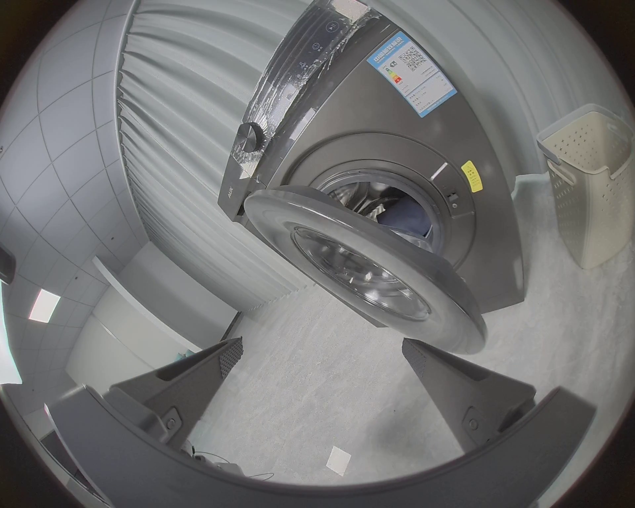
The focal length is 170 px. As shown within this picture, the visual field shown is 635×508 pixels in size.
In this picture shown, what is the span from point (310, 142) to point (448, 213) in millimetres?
281

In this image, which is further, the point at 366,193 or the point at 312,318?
the point at 312,318

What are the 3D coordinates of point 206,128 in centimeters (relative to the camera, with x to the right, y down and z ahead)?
(-70.1, -78.8, 81.2)

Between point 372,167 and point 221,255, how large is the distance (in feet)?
6.831

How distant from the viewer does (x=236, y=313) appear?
340.5cm

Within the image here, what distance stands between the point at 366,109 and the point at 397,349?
2.511ft

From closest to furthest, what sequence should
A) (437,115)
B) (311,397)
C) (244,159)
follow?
1. (437,115)
2. (244,159)
3. (311,397)

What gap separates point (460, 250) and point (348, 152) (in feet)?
1.011

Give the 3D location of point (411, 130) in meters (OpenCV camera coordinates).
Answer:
(0.136, -0.180, 0.198)

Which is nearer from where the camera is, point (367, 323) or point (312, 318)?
point (367, 323)

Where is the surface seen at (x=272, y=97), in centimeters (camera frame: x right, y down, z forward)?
(-7.7, -26.1, 22.1)

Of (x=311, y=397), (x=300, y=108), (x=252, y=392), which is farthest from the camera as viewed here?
(x=252, y=392)

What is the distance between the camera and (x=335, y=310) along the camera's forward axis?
1.136m

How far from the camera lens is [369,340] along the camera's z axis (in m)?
0.749

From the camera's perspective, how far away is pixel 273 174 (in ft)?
1.117

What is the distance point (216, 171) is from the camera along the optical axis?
1.053 m

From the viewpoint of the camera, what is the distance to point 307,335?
1.190 meters

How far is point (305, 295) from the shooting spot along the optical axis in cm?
171.5

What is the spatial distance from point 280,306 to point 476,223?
2.126 meters

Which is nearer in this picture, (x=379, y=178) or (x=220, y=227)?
(x=379, y=178)

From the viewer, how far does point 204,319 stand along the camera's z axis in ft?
9.901

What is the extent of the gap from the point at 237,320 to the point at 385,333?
11.568ft

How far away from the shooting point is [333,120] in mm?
228
